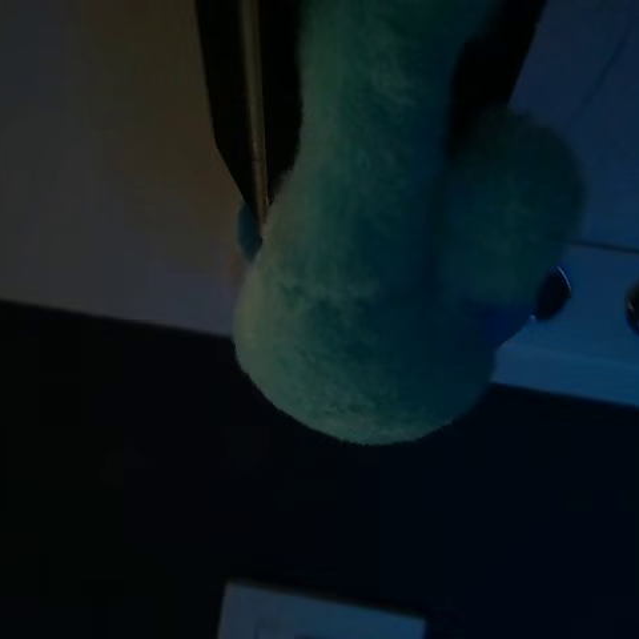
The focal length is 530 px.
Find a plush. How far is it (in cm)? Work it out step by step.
Position in the image: (402, 266)
Edges: (281, 189), (563, 253)
Size in the image = √((563 − 281)² + (253 − 189)²) = 289 px
Real size ≈ 3.7 cm
Distance from the camera = focal length × real size ÷ size in the image = 530 × 3.7 ÷ 289 = 6.8 cm
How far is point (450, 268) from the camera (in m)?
0.067
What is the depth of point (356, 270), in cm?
6.3
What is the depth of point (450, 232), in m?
0.065
